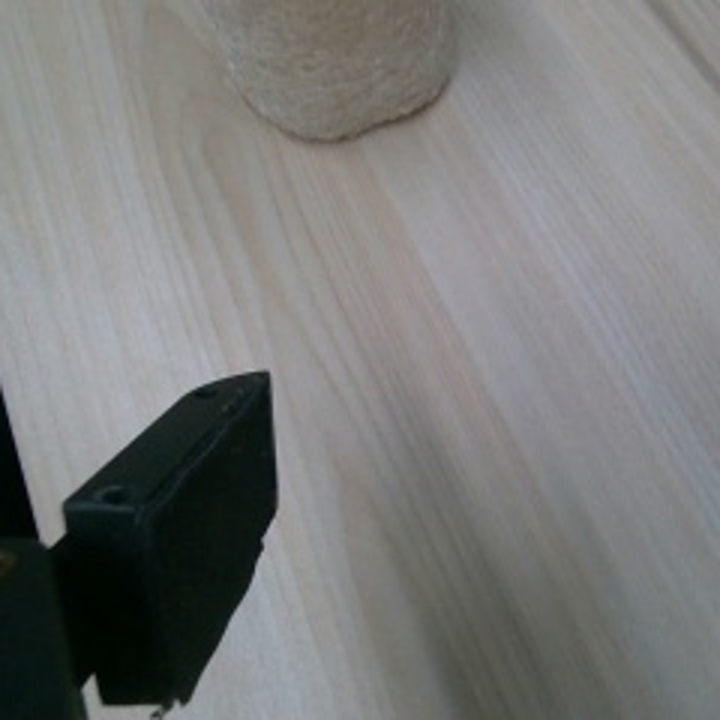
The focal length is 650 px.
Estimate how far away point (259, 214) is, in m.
0.17
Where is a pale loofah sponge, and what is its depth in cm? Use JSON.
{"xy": [343, 64], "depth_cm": 15.9}
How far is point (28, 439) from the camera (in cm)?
15.4
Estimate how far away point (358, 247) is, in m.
0.17
